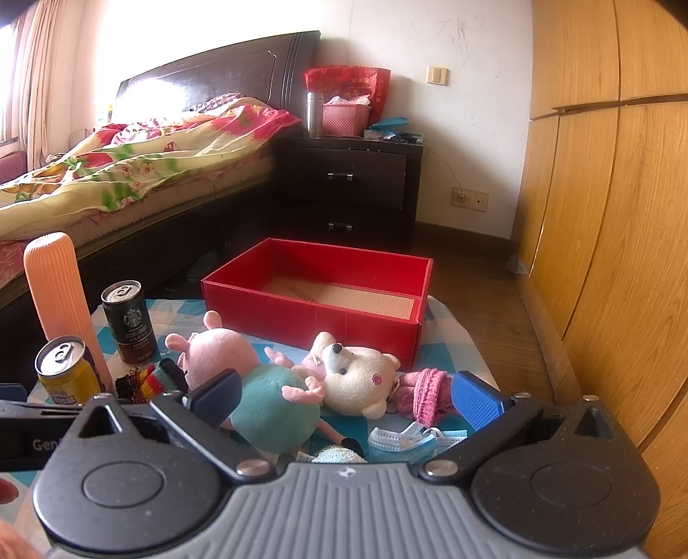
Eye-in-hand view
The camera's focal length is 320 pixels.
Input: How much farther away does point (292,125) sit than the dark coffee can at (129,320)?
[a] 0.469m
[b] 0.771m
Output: b
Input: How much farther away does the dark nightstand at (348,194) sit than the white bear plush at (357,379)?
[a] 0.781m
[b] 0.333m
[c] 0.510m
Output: a
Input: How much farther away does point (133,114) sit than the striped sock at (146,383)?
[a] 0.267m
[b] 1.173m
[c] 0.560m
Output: b
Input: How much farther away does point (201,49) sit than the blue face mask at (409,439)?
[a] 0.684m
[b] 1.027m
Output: b
